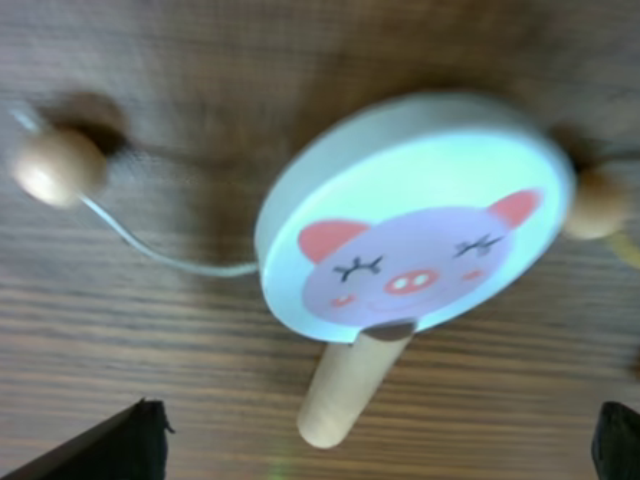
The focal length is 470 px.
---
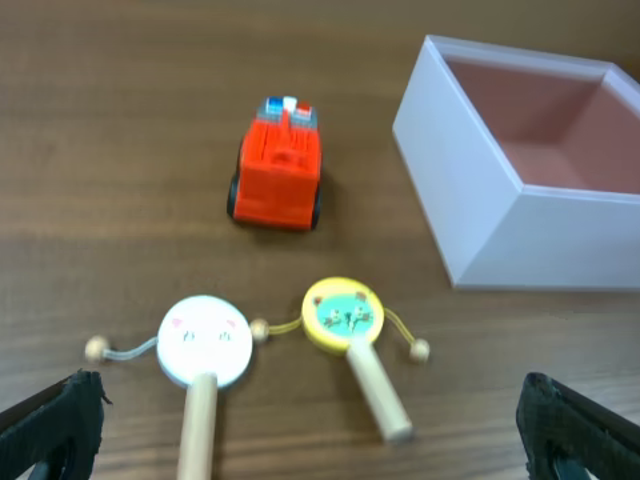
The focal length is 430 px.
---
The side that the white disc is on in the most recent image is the left.
